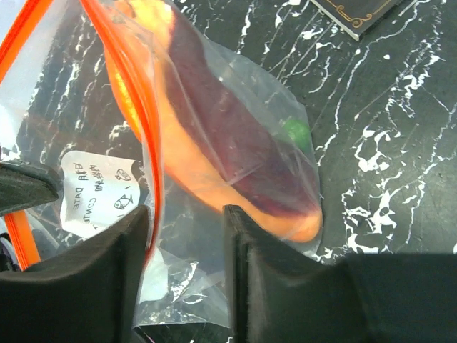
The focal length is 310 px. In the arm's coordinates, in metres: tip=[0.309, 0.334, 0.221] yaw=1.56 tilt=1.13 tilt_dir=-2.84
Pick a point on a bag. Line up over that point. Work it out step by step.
Bag: pixel (100, 107)
Going straight down, the gripper lands at: (291, 216)
Gap right in the image ≈ -0.292 m
Gap up in the image ≈ 0.174 m
Image right, in the arm's axes = (cos(yaw), sin(yaw)) = (cos(1.56), sin(1.56)) = (0.011, 1.000)
Image up, in the arm's axes = (-sin(yaw), cos(yaw)) = (-1.000, 0.011)
Move = gap right × image right + gap up × image up = -0.292 × (0.011, 1.000) + 0.174 × (-1.000, 0.011) = (-0.177, -0.290) m
Target = tip + move = (0.309, 0.334) + (-0.177, -0.290) = (0.132, 0.044) m
Distance to move = √((-0.177)² + (-0.290)²) = 0.340 m
Lined up already (within 0.02 m)? 0.340 ≥ 0.02, so no
